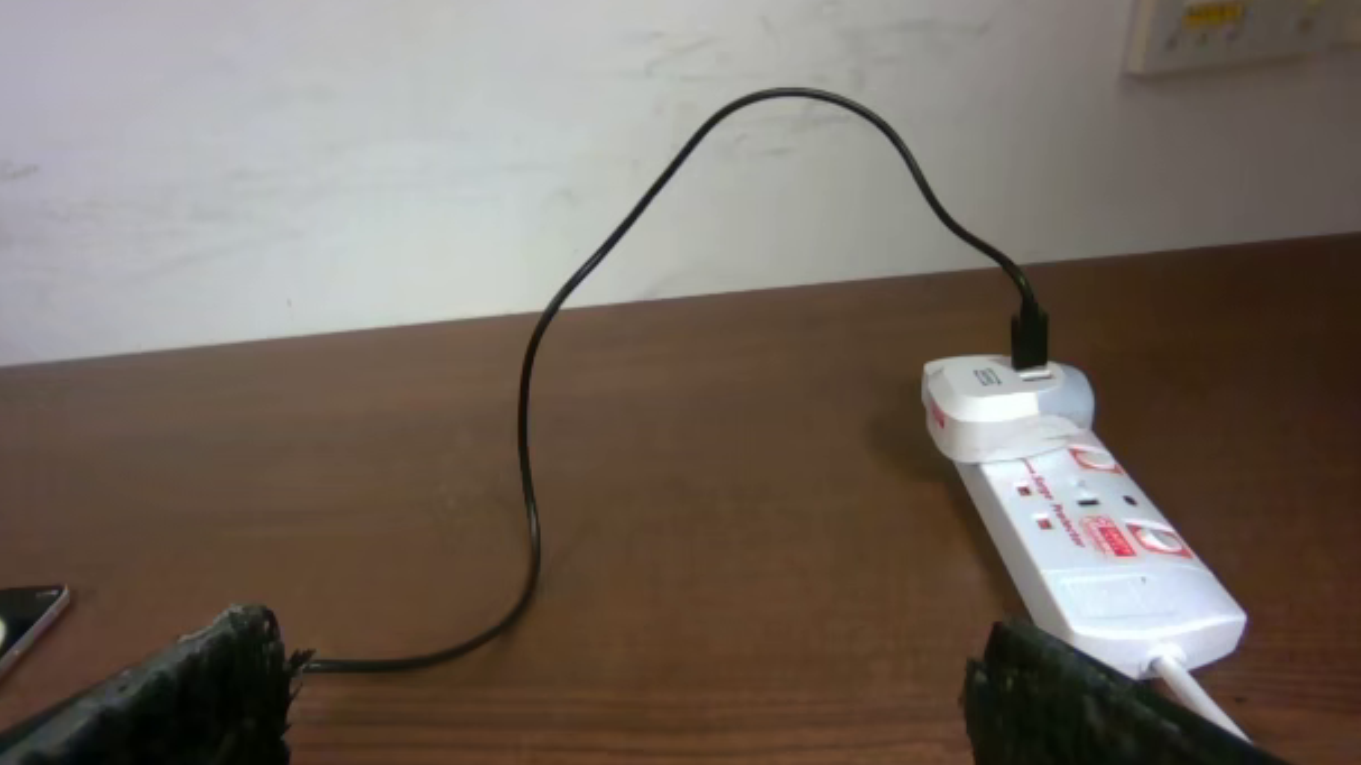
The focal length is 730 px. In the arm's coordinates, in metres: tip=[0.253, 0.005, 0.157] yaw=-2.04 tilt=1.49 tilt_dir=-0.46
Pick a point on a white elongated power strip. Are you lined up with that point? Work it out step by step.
White elongated power strip: at (1124, 595)
Going straight down, the gripper lands: below the image
Gap right in the image: about 0.162 m
Gap up in the image: about 0.129 m
Image right, in the arm's axes = (cos(yaw), sin(yaw)) = (cos(-2.04), sin(-2.04)) = (-0.452, -0.892)
Image up, in the arm's axes = (-sin(yaw), cos(yaw)) = (0.892, -0.452)
Move = gap right * image right + gap up * image up = 0.162 * (-0.452, -0.892) + 0.129 * (0.892, -0.452) = (0.042, -0.203) m
Target = tip + move = (0.253, 0.005) + (0.042, -0.203) = (0.295, -0.198) m
Length of the move = sqrt(0.042^2 + (-0.203)^2) = 0.207 m
Lined up (within 0.02 m)? 0.207 >= 0.02, so no
